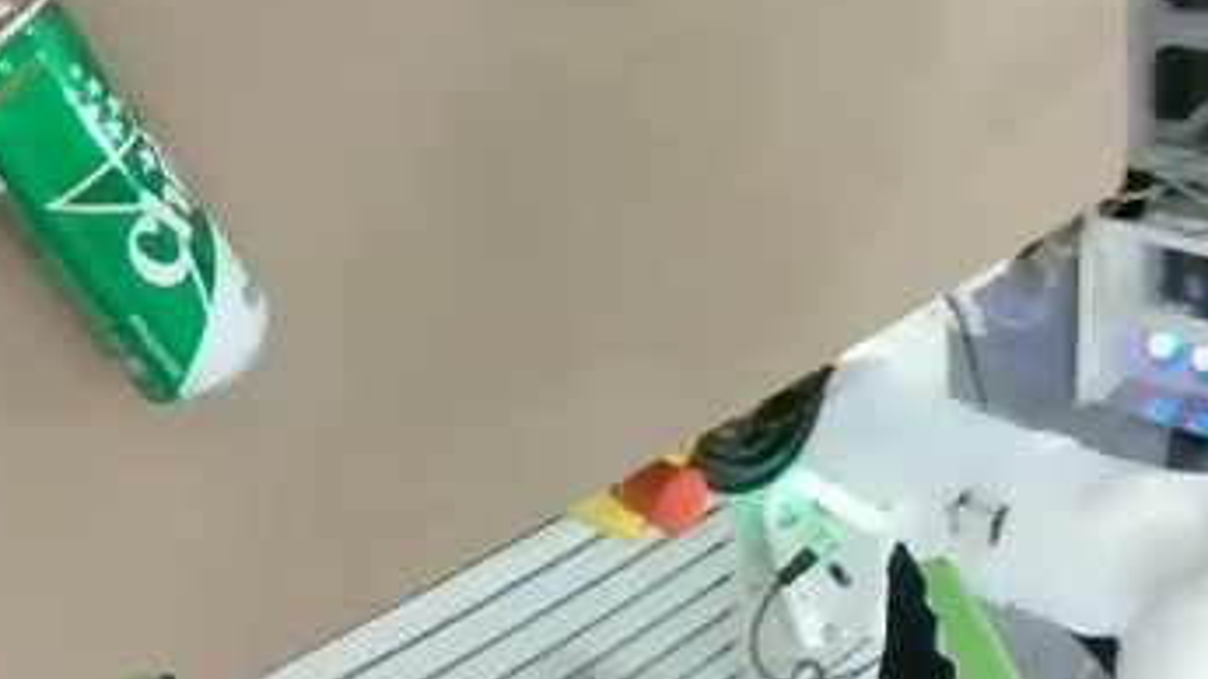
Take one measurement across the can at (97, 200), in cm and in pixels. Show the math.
Real span ≈ 4.8 cm
Edge pixels: (31, 248), (162, 155)
Span in the image = √((162 - 31)² + (248 - 155)²) = 161 px
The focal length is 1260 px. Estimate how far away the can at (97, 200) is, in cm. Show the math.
Depth = focal length × real span / span in the image = 1260 × 4.8 / 161 = 37.6 cm
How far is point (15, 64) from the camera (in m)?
0.329
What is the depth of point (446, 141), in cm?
47.6
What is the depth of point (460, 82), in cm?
47.3
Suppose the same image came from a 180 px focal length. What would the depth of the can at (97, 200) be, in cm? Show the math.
Depth = focal length × real span / span in the image = 180 × 4.8 / 161 = 5.4 cm
